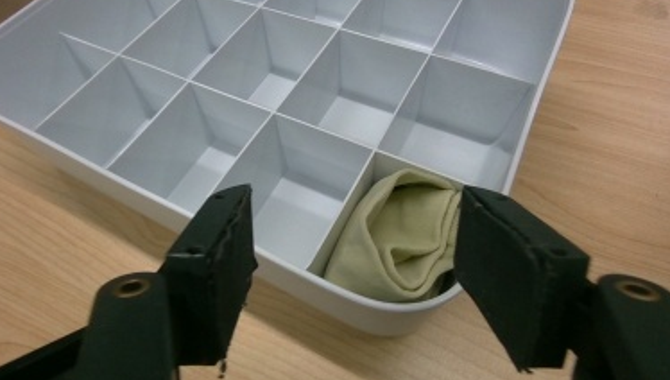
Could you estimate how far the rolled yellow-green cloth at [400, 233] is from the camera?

approximately 17.9 centimeters

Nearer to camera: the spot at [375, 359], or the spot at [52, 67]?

the spot at [375, 359]

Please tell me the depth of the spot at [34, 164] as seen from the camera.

approximately 27.9 centimeters

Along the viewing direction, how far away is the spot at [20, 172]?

approximately 27.5 centimeters

